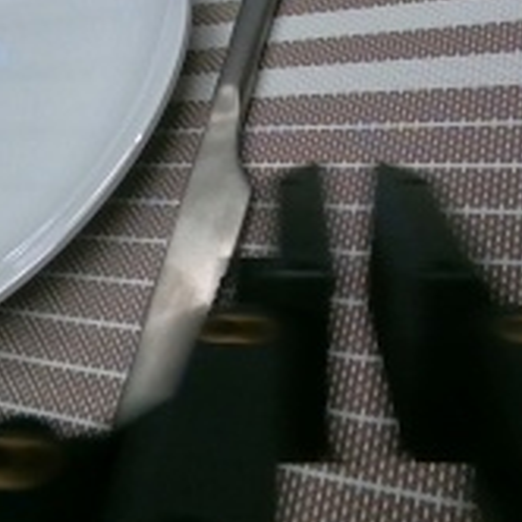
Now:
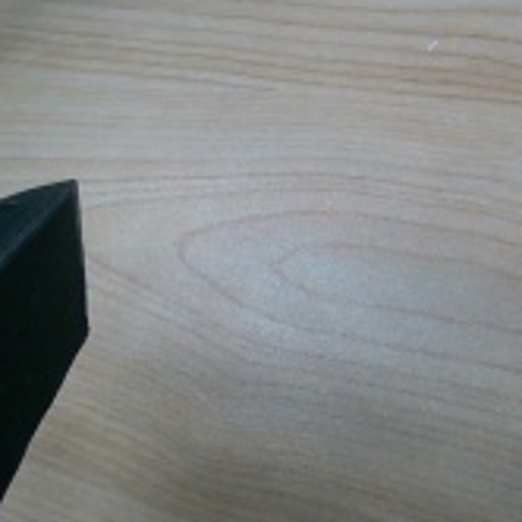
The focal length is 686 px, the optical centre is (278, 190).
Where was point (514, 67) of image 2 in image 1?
out of view
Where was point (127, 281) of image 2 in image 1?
out of view
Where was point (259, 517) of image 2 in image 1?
out of view
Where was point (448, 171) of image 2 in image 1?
out of view
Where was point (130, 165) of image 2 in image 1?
out of view
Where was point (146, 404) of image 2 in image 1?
out of view
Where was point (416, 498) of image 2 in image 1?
out of view
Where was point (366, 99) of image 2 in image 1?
out of view
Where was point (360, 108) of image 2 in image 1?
out of view
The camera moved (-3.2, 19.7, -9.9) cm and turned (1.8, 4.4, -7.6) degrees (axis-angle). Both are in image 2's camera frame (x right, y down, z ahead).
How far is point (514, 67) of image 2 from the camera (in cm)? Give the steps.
Match in image 1: out of view, so can't triangulate
Depth by eye ≈ 14.9 cm
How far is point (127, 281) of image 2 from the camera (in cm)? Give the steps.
Match in image 1: out of view, so can't triangulate
Depth by eye ≈ 14.1 cm
